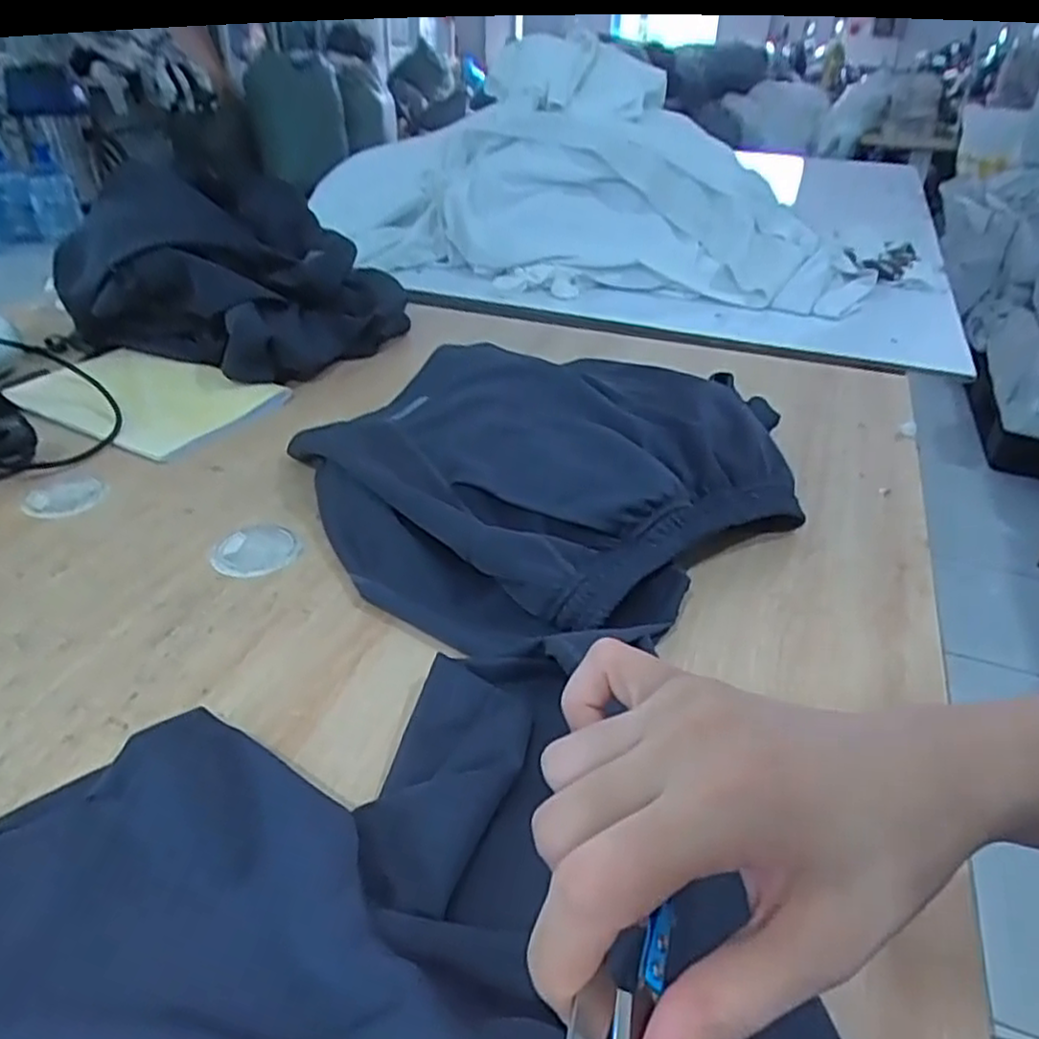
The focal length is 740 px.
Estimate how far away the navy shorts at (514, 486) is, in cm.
64.9
